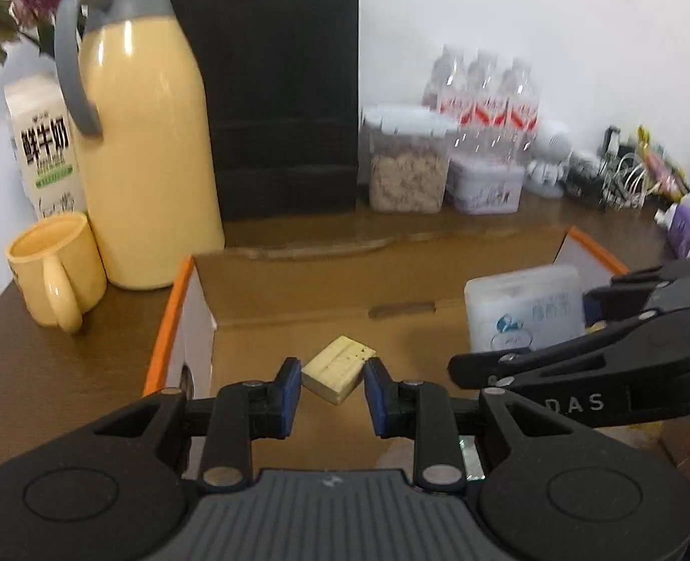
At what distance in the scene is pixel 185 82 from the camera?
273 mm

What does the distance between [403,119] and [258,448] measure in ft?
1.278

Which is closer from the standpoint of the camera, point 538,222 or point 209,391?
point 209,391

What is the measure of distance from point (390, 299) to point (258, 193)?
236mm

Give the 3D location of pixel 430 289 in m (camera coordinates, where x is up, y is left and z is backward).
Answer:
(-0.008, -0.071, -0.305)

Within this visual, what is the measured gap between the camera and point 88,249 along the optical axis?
29.0cm

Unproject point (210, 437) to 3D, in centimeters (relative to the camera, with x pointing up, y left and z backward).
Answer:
(-3.4, 2.9, -7.3)

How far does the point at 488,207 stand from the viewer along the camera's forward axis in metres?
0.489

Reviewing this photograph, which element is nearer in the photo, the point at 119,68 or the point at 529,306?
the point at 529,306

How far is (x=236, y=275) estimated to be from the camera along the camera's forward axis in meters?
0.263

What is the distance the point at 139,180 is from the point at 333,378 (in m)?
0.247

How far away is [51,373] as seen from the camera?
231 mm

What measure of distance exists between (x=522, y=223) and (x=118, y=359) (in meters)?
0.502

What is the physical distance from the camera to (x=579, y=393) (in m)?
0.094

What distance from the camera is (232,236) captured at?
426 mm

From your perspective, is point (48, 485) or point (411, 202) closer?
point (48, 485)

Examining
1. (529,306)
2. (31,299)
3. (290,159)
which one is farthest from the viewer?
(290,159)

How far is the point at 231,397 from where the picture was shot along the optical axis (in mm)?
93

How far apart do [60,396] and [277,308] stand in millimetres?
190

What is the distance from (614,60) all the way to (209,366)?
851 millimetres

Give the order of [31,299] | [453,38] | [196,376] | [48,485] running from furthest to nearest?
[453,38] → [31,299] → [196,376] → [48,485]

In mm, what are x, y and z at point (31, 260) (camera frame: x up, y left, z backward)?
(16, 265, -234)

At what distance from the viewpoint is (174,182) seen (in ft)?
0.984
